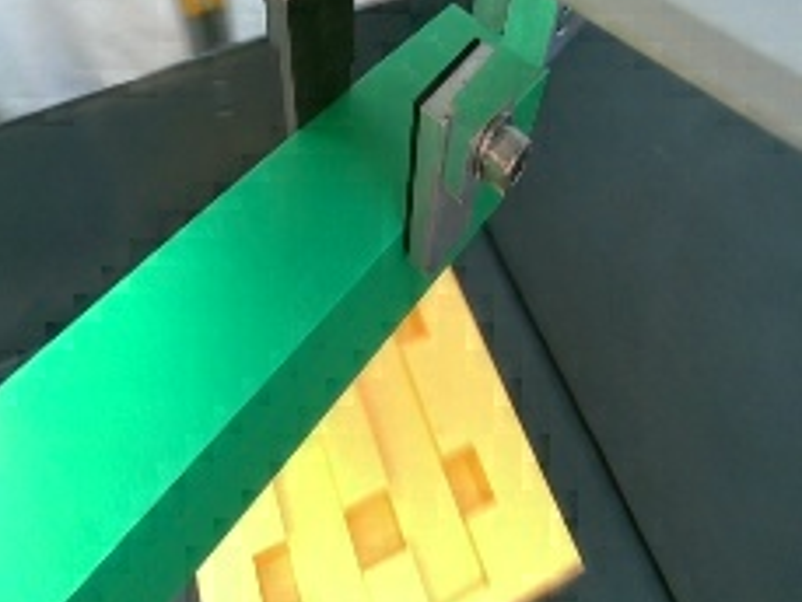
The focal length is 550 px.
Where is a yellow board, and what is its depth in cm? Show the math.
Position in the image: (422, 512)
Endpoints: (204, 600), (515, 424)
Size in the image = √((515 − 204)² + (600 − 424)²) = 357 px
True size ≈ 22.2 cm
Depth = focal length × true size ÷ size in the image = 550 × 22.2 ÷ 357 = 34.2 cm
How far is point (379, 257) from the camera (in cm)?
13.9
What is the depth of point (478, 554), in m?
0.347
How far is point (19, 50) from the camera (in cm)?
47.6
